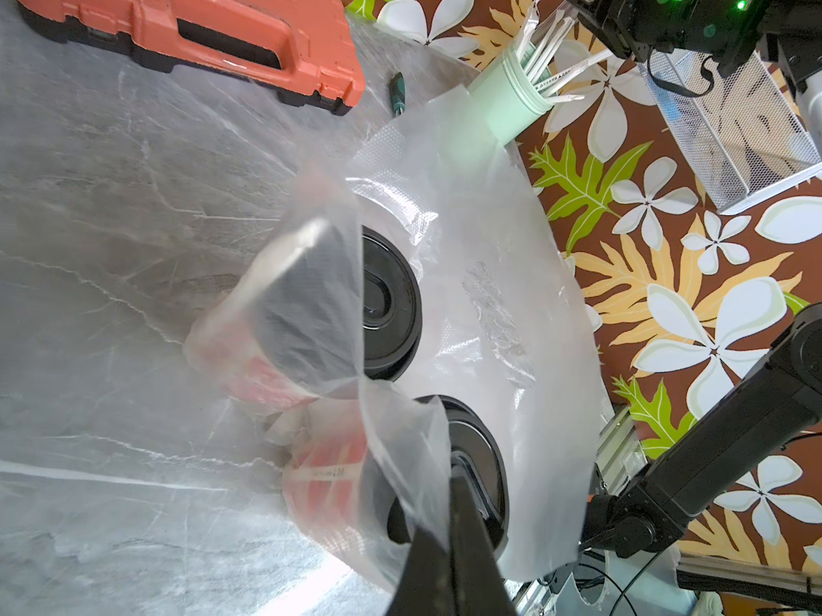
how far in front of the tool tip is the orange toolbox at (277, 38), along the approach 36.2 cm.
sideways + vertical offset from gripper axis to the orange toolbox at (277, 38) 16.9 cm left, 15.0 cm up.
